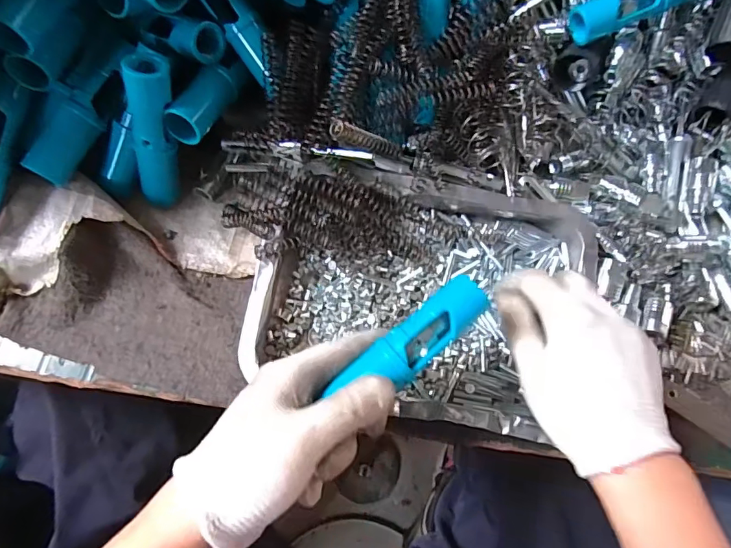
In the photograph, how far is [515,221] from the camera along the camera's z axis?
15.31 inches

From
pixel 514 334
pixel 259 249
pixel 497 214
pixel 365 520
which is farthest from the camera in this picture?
pixel 365 520

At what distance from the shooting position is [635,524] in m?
0.264

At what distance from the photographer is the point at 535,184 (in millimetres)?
393

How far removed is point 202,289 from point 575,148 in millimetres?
337

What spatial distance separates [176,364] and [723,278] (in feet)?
1.429

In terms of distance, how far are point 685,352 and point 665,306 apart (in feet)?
0.139

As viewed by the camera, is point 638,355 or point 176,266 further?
point 176,266

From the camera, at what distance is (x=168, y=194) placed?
0.384 meters

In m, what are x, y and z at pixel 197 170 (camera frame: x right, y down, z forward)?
(-0.139, -0.086, 0.384)

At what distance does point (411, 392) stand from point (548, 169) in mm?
231

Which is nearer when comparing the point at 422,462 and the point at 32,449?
the point at 32,449

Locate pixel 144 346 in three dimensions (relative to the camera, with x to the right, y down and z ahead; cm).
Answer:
(-16.9, 5.5, 35.8)

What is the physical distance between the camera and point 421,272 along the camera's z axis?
37.3cm

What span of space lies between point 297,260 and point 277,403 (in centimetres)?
14.7

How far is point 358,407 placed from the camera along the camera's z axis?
245 mm

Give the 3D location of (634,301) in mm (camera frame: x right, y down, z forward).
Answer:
(213, 22, 369)

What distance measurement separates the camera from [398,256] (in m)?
0.377

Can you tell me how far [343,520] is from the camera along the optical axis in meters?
0.832

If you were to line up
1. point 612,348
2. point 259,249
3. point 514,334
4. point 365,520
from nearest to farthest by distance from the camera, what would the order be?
point 612,348, point 514,334, point 259,249, point 365,520

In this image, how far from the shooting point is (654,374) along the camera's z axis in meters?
0.280

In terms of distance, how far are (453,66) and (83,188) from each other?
0.298m

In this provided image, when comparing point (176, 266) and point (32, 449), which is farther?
point (32, 449)
